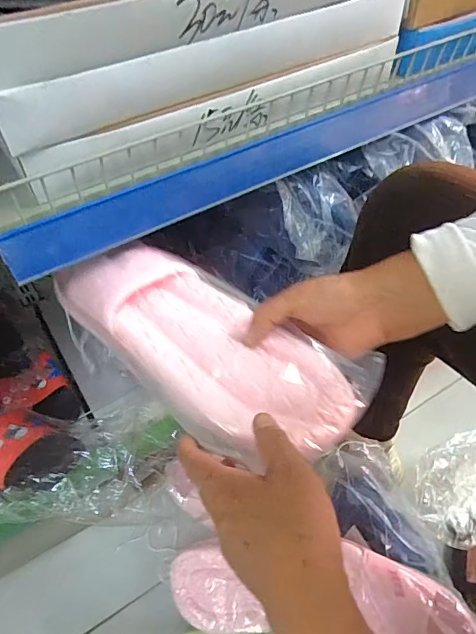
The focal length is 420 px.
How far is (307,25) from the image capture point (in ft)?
1.34

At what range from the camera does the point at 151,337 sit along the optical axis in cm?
36.0

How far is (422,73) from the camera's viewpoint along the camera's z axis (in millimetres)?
541

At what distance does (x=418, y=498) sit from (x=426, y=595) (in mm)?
180

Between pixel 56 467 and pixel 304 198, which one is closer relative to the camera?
pixel 56 467

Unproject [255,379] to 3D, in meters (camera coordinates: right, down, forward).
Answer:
(0.014, 0.052, 0.338)

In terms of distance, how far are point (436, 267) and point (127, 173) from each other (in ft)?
0.89

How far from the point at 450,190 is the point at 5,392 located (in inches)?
23.24

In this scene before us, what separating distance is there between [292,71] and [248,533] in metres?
0.41

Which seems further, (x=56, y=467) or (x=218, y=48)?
(x=56, y=467)

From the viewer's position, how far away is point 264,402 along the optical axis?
12.89 inches

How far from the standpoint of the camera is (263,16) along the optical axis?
0.38 m

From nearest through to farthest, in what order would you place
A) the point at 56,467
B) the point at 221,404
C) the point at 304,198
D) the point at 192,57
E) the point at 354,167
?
the point at 221,404
the point at 192,57
the point at 56,467
the point at 304,198
the point at 354,167

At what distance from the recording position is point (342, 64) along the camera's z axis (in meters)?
0.45

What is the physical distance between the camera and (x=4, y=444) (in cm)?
45.3

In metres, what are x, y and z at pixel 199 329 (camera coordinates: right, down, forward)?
(-0.034, 0.012, 0.371)

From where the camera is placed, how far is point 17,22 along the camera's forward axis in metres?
0.28

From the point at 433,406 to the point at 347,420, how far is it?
61.2 cm

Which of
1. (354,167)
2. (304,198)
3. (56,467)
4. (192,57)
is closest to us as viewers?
(192,57)

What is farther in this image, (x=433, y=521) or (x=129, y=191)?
(x=433, y=521)

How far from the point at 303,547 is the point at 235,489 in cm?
5.4

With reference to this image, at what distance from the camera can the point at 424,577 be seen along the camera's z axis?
0.46 meters

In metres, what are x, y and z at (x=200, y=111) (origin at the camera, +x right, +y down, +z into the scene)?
(-0.034, -0.178, 0.391)
